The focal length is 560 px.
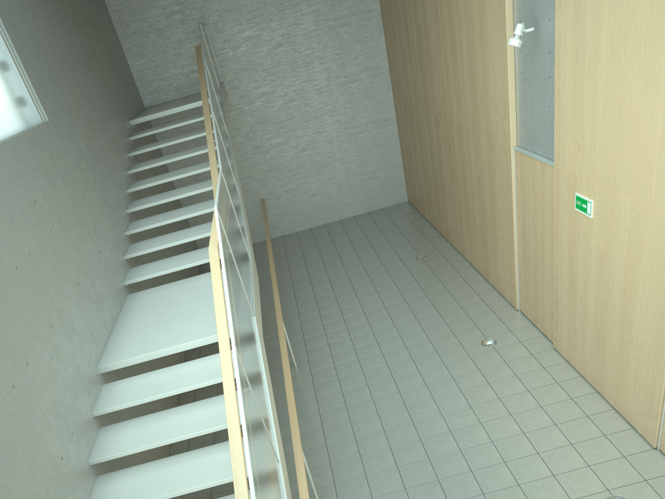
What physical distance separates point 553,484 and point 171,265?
4.88m

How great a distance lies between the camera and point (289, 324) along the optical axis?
8722 mm

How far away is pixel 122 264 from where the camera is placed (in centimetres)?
705

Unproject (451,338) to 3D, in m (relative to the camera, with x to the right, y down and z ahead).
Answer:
(1.54, 1.12, 7.25)

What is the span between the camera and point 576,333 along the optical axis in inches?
232

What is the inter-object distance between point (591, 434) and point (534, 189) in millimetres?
2720

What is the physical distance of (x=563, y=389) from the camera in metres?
5.76

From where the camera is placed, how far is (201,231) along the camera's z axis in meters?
7.41

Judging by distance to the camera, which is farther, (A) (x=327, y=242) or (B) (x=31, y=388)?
(A) (x=327, y=242)

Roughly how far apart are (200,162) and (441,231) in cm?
509

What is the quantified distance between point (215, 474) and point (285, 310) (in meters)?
5.32

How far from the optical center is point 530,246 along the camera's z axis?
6818 millimetres

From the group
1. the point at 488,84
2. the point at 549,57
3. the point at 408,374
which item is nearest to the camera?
the point at 549,57

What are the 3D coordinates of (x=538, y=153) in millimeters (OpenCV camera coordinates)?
(2137, -945, 6366)

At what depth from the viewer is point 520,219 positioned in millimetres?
7005

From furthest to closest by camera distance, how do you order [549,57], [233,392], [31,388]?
[549,57] > [31,388] > [233,392]

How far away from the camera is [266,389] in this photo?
450 cm

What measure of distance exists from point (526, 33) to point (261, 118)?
6.80m

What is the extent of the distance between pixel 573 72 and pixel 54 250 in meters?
4.71

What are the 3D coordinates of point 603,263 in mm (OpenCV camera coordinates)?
(2416, 128, 5178)

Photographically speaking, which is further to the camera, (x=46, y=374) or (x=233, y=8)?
(x=233, y=8)

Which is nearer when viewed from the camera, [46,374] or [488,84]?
[46,374]

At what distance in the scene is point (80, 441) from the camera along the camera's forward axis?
4.28m
